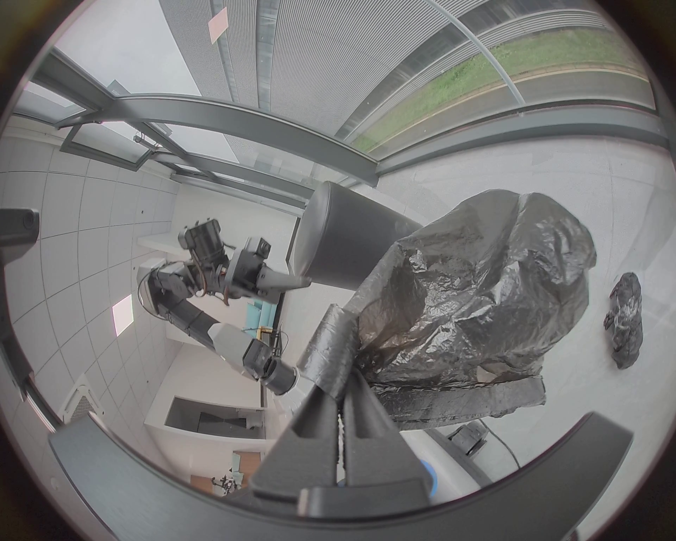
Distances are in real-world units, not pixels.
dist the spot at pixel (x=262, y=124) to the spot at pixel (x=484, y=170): 1.091 m
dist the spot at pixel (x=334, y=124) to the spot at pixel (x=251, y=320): 4.258 m
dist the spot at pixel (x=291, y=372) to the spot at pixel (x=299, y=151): 1.080 m
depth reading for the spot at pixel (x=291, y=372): 0.434 m
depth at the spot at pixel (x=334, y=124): 0.790 m
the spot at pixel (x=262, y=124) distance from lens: 0.804 m
